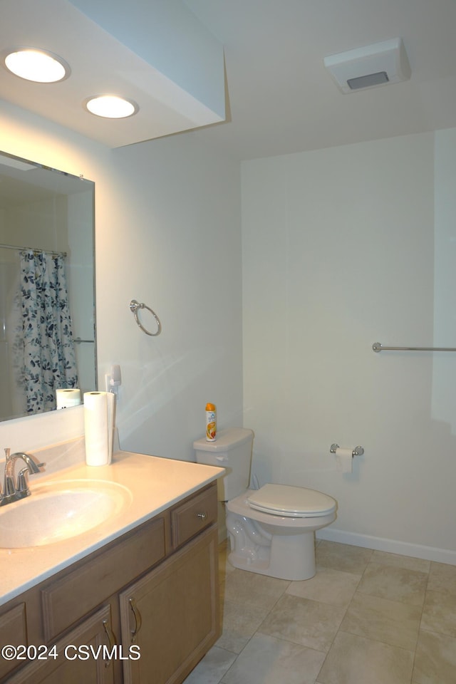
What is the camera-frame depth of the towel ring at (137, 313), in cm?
227.3
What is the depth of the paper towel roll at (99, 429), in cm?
188.0
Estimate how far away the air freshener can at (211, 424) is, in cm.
273.2
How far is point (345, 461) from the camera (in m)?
2.96
